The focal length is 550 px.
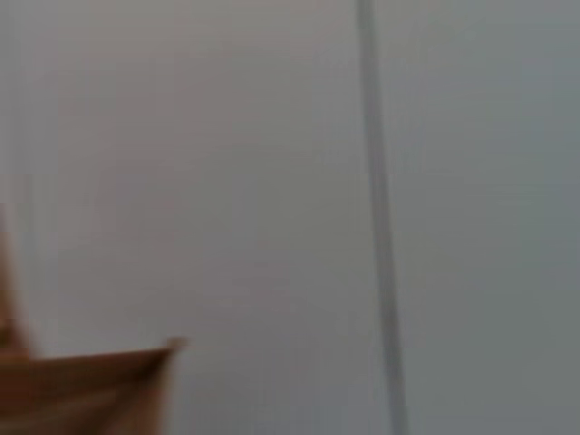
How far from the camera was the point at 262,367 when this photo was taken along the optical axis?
46.6cm

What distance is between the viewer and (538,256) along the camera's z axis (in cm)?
40.1

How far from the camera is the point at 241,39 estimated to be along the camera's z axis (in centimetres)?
44.3

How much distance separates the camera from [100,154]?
51.5 centimetres

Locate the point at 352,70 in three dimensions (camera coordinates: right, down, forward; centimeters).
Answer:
(4.2, -11.2, 41.5)

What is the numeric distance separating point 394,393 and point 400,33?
0.906ft

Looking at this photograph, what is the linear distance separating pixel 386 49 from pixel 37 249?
0.39 metres

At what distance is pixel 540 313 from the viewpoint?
0.41 meters

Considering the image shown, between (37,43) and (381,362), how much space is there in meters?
0.44

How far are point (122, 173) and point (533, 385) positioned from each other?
38.6 centimetres

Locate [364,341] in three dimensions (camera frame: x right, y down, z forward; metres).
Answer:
(0.054, 0.096, 0.430)

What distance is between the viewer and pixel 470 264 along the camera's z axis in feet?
1.35

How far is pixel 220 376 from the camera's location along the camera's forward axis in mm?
485

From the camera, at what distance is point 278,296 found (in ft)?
1.48

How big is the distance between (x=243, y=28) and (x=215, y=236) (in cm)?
17.3

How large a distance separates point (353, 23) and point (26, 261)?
0.40 m

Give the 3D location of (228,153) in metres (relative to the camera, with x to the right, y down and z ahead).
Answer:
(-0.056, -0.054, 0.458)

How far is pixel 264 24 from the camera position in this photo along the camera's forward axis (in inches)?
17.10
